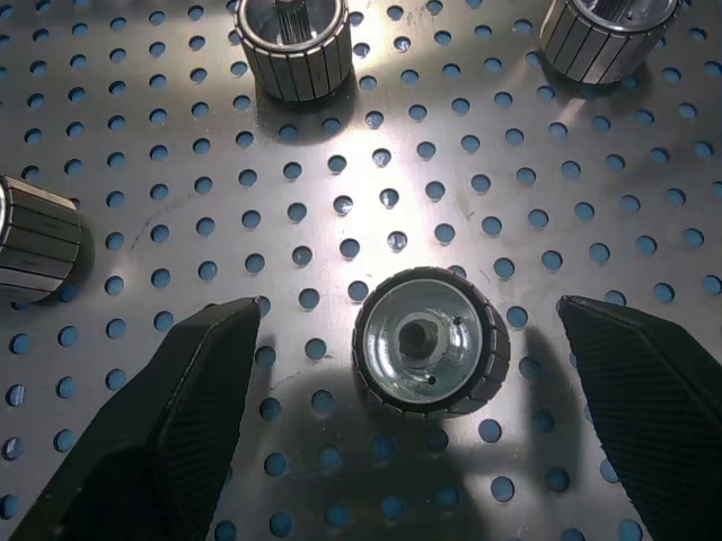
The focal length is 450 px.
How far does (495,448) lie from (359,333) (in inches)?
1.93

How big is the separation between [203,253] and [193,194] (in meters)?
0.02

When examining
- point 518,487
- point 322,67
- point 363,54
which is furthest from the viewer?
point 363,54

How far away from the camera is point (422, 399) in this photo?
0.323 ft

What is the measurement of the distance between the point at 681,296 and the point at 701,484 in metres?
0.08

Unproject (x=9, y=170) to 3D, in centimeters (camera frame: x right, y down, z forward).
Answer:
(-12.0, -3.5, 14.8)

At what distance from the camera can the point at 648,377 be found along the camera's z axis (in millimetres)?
72

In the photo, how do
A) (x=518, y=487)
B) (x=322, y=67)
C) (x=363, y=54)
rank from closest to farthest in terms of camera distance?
(x=518, y=487), (x=322, y=67), (x=363, y=54)

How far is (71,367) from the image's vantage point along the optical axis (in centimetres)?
12.8

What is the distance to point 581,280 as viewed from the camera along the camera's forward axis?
129mm

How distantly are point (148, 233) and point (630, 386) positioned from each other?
0.441 feet

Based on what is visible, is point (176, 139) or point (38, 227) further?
point (176, 139)

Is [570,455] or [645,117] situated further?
[645,117]

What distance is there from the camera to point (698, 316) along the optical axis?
0.12 meters

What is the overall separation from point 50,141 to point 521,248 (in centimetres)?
16.1

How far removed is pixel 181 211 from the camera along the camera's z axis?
14.1 centimetres

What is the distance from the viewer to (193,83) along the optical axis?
0.15 m

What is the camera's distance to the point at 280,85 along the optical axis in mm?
140

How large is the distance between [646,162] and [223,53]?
0.15 m

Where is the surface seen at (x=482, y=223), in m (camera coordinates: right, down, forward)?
(0.037, -0.015, 0.136)

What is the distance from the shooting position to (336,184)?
141 mm

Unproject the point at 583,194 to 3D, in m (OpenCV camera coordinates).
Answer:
(0.069, -0.025, 0.137)
